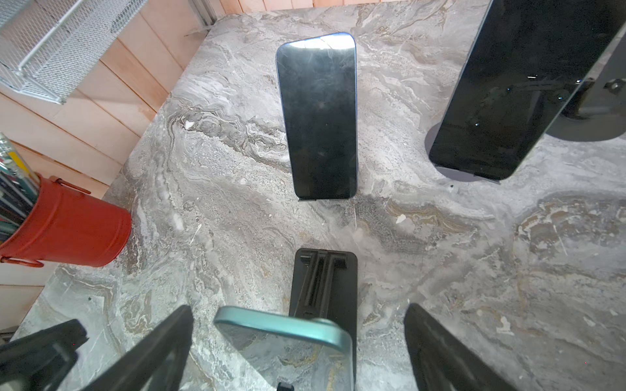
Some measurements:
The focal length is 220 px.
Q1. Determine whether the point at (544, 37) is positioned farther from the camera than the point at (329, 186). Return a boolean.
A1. False

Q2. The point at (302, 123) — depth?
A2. 22.3 cm

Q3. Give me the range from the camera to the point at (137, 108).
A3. 48.1 cm

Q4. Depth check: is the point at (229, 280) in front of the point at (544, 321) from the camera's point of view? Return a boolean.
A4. False

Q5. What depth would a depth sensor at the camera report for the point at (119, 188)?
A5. 39.3 cm

